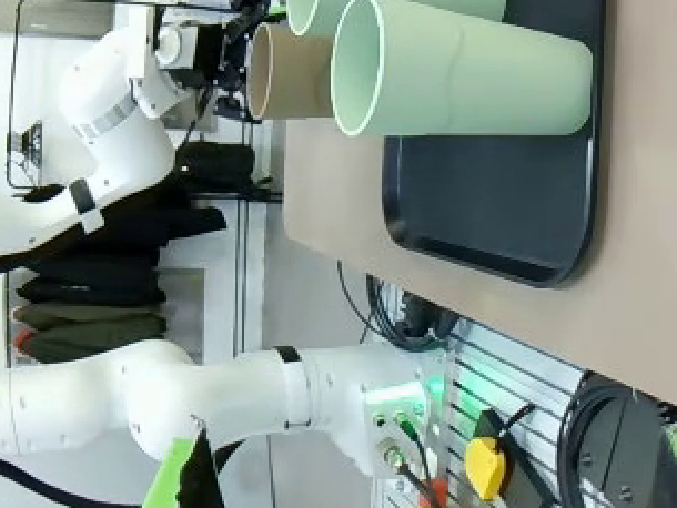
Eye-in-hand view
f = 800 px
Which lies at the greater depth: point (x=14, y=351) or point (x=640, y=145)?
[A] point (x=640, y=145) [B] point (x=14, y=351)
B
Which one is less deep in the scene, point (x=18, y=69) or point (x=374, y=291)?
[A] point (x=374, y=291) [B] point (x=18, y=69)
A
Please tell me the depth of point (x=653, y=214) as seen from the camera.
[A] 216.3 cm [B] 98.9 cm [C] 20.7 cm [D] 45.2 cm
D
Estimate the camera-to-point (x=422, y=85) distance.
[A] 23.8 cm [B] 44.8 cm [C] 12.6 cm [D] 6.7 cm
B
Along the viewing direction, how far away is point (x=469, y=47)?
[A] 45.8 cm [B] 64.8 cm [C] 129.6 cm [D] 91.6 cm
A
